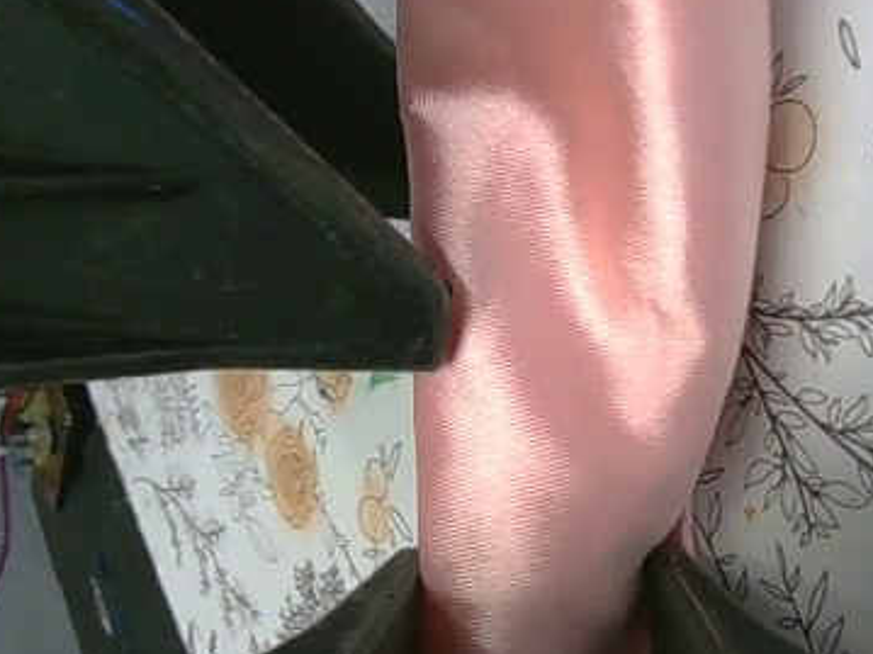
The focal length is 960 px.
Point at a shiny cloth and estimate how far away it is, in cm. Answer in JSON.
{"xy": [584, 44], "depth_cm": 11.5}
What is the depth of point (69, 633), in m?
0.47
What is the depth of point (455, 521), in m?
0.13
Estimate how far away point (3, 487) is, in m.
0.55
